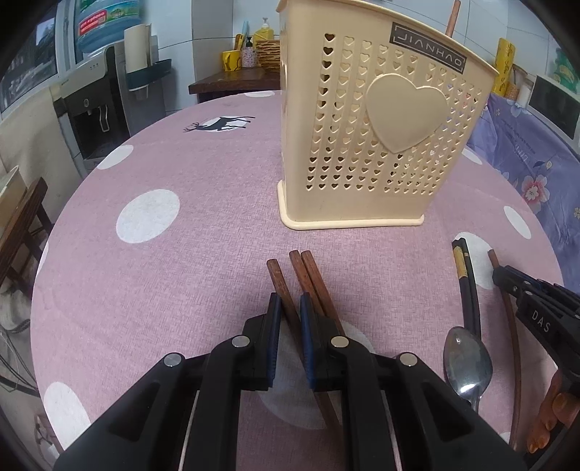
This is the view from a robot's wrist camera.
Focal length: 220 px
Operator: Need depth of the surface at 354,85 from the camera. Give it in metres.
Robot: 0.084 metres
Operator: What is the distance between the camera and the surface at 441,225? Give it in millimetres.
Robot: 182 millimetres
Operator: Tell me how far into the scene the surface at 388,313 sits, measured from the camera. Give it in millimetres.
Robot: 128 millimetres
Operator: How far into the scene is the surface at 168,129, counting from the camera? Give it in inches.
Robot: 11.7 inches
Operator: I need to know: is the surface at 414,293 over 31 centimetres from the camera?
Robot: No
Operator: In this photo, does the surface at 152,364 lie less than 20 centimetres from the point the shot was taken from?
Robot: Yes
